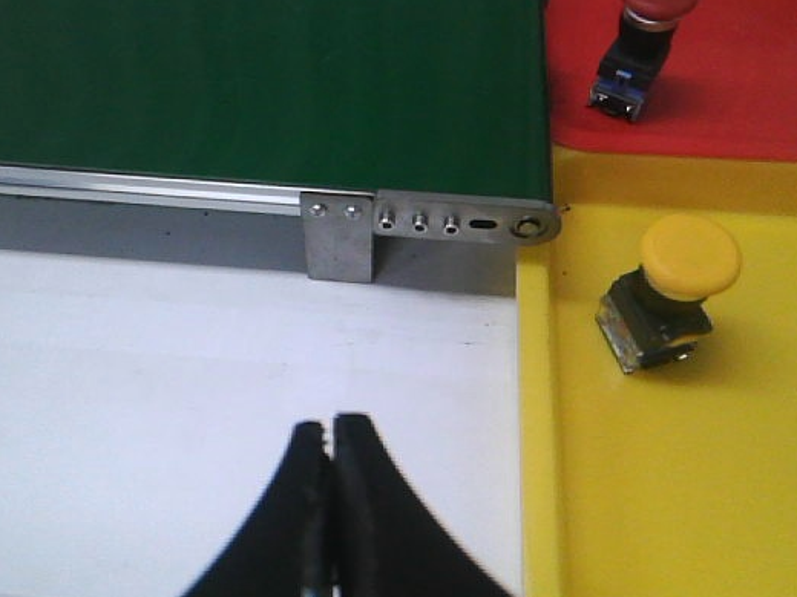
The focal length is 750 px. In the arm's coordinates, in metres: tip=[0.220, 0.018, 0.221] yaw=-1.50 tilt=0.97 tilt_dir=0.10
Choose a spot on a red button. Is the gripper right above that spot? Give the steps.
Red button: at (638, 37)
Spot straight below the gripper: below the picture
Offset right in the picture ≈ 0.152 m
Offset up in the picture ≈ 0.284 m
Picture right, in the arm's axes = (cos(yaw), sin(yaw)) = (cos(-1.50), sin(-1.50)) = (0.071, -0.997)
Picture up, in the arm's axes = (-sin(yaw), cos(yaw)) = (0.997, 0.071)
Move = offset right · picture right + offset up · picture up = 0.152 · (0.071, -0.997) + 0.284 · (0.997, 0.071) = (0.294, -0.131) m
Target = tip + move = (0.220, 0.018) + (0.294, -0.131) = (0.514, -0.113) m
Distance to move = √(0.294² + (-0.131)²) = 0.322 m
Lined up (within 0.02 m)? 0.322 ≥ 0.02, so no
